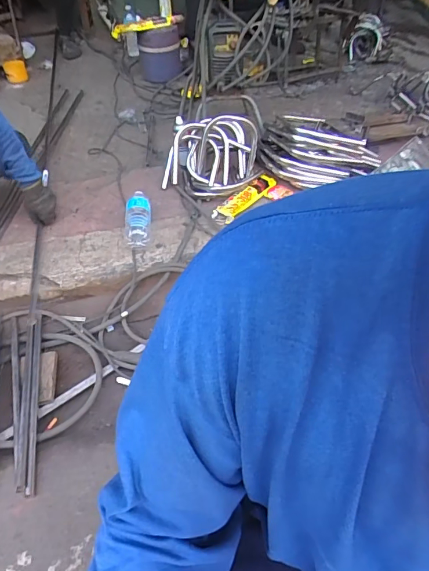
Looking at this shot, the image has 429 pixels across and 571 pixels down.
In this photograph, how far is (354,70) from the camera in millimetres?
1887

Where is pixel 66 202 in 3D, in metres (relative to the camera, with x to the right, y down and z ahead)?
(-0.485, -0.272, 1.338)

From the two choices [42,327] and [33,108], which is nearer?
[42,327]

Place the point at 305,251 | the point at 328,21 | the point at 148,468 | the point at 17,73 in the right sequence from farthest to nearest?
the point at 17,73
the point at 328,21
the point at 148,468
the point at 305,251

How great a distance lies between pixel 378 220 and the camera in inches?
7.37

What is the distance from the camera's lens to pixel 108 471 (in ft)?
2.82

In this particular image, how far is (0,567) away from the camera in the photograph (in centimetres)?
71.7

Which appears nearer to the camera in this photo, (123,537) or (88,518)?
(123,537)

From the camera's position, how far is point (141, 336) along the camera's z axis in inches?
45.03

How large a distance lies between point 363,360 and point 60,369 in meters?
1.04

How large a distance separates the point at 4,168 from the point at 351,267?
1206mm

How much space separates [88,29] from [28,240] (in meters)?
1.88

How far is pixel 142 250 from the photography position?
116.6 centimetres

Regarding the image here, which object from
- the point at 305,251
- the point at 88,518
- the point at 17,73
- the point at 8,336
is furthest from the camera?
the point at 17,73

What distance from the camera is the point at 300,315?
0.19 m

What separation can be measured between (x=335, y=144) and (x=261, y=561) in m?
1.18

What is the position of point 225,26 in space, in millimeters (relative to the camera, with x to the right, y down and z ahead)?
(34, -812, 1273)

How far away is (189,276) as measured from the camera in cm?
22.1

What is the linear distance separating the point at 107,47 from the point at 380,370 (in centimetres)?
262.3

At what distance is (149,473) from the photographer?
30.0cm

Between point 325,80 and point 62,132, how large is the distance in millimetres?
1177

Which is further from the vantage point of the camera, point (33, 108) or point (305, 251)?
point (33, 108)

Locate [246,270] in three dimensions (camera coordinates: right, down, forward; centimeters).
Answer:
(1.5, -0.7, 19.7)
